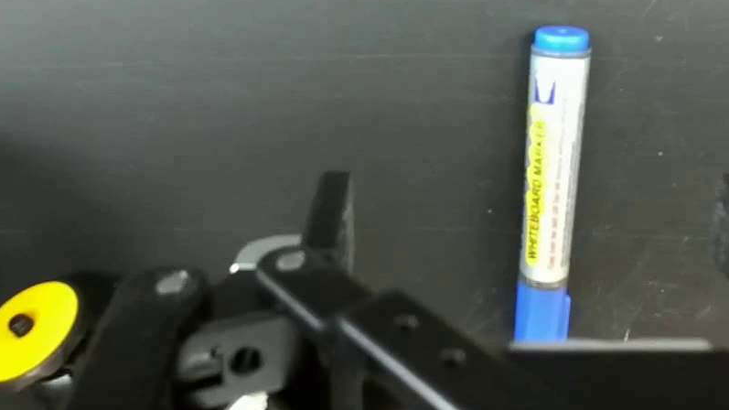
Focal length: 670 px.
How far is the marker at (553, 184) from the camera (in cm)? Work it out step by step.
Actual span: about 1.7 cm
Opposite edges: (525, 182), (575, 186)
Span in pixels = sqrt((575 - 525)^2 + (186 - 182)^2) = 50 px
Depth = focal length * actual span / span in pixels = 670 * 1.7 / 50 = 22.8 cm
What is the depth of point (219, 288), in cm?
11.6
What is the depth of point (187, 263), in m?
0.247
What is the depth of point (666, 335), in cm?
27.8
